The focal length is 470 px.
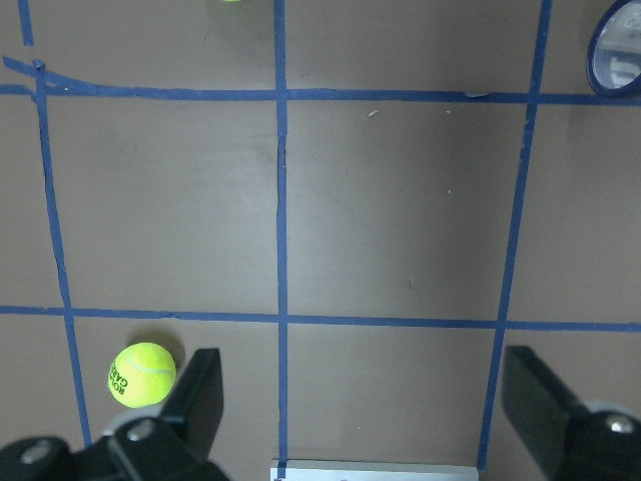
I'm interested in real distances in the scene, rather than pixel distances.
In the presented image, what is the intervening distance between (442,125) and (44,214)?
1.373ft

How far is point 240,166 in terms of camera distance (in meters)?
0.470

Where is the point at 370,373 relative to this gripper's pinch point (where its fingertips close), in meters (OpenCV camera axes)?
(0.036, 0.115, 0.378)

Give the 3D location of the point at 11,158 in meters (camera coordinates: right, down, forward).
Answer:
(-0.322, -0.081, 0.474)

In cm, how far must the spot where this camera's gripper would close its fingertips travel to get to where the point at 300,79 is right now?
34.5

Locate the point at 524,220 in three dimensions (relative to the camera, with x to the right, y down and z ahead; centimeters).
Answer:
(20.0, -1.8, 47.9)

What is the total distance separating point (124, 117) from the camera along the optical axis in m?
0.459

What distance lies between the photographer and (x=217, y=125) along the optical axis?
1.506 feet

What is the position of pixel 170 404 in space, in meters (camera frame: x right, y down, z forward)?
(-0.037, 0.039, 0.111)

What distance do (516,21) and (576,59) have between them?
0.222 ft

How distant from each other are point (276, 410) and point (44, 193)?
0.349 meters

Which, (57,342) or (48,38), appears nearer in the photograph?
(48,38)

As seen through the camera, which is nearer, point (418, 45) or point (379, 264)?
point (418, 45)

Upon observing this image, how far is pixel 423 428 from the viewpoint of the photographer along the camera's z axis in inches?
21.93

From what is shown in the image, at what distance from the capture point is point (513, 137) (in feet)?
1.495

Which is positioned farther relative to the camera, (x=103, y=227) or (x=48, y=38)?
(x=103, y=227)

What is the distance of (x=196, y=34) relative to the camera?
1.428ft

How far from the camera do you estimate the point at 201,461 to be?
83 mm

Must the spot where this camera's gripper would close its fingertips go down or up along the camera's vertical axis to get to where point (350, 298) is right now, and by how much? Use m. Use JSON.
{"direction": "down", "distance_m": 0.026}

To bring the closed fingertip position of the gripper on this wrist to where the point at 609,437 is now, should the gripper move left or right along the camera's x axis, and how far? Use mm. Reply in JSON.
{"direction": "right", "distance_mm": 45}

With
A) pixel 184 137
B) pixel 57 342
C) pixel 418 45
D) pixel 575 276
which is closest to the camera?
pixel 418 45

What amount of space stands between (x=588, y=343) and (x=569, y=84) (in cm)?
27.9

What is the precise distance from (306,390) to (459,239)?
24.5cm

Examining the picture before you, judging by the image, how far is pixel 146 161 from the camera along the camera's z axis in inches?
18.55

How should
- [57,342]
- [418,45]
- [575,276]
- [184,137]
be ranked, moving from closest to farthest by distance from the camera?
[418,45], [184,137], [575,276], [57,342]

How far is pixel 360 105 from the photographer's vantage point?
45.0 cm

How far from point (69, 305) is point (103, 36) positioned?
0.287 meters
